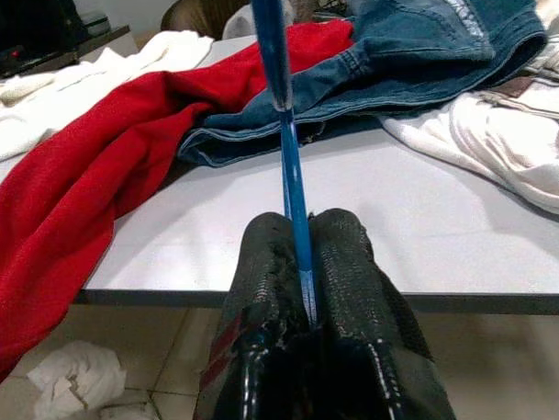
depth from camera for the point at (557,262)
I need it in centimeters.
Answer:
18.6
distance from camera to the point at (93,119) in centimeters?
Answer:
27.1
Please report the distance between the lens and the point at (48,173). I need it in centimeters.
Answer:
24.3
